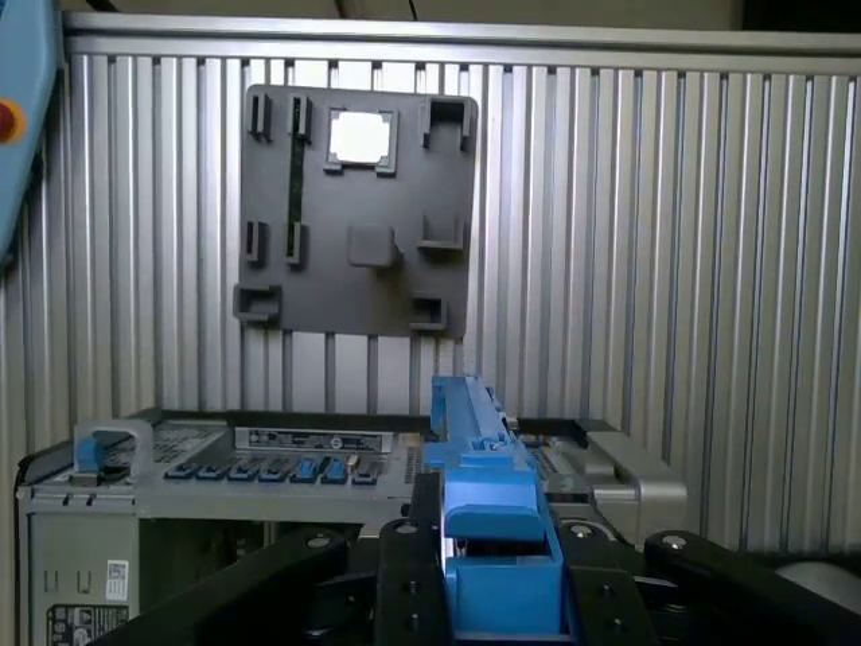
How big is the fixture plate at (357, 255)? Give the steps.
Real size ~ 21.3 cm
Edge pixels: (348, 332), (362, 92)
Apparent size = sqrt((362 - 348)**2 + (332 - 92)**2) = 240 px
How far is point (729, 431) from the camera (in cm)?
49.8
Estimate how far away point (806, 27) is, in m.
1.230
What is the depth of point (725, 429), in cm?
49.8
